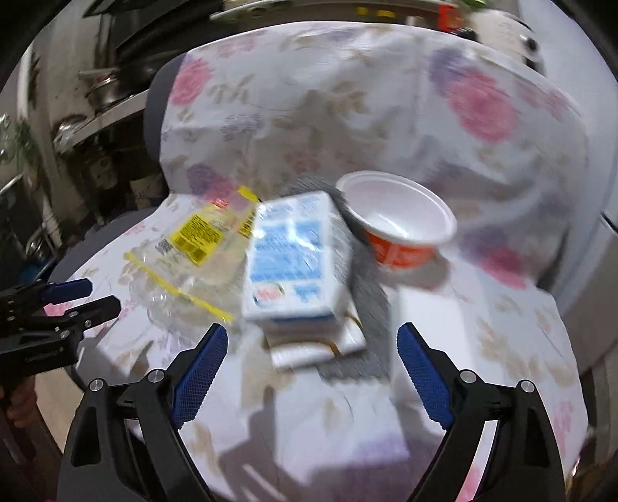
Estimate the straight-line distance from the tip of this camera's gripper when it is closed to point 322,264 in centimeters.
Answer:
5.3

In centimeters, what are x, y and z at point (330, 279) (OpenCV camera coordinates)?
(1.3, 1.1, 16.1)

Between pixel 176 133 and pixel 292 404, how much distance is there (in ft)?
1.508

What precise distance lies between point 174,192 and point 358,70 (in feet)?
1.378

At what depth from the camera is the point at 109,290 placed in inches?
9.15

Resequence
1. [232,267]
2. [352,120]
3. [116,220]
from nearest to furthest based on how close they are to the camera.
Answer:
[232,267] → [352,120] → [116,220]

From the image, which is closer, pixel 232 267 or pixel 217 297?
pixel 217 297

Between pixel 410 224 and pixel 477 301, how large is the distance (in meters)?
0.137

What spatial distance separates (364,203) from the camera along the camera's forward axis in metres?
0.305

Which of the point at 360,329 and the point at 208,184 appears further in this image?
the point at 208,184

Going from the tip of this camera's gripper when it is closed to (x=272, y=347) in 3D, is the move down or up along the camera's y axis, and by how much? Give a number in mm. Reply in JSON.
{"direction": "down", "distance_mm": 29}

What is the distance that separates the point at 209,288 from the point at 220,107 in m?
0.291

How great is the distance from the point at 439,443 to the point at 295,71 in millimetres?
440

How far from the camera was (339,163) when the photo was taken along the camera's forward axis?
31.8 cm

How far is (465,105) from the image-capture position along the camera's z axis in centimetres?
21.5

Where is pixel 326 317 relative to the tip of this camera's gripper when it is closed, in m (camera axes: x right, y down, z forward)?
(0.009, -0.002, 0.020)

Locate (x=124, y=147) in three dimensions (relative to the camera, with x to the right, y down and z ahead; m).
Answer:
(-1.138, -0.704, 0.982)

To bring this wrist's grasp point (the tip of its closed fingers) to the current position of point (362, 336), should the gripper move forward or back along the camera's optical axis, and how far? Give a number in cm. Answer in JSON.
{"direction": "forward", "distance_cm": 3.4}

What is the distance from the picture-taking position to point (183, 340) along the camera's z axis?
18.0 centimetres

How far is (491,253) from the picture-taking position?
295 millimetres

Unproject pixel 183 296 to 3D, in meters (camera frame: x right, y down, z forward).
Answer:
(-0.135, 0.036, 0.224)

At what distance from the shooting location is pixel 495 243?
28.5 centimetres

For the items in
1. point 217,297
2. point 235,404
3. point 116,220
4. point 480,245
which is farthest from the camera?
point 116,220

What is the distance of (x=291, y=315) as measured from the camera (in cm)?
14.9

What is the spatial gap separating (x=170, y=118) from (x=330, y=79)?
31.1cm

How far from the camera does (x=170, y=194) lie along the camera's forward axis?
1.433 feet

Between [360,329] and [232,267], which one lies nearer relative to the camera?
[360,329]
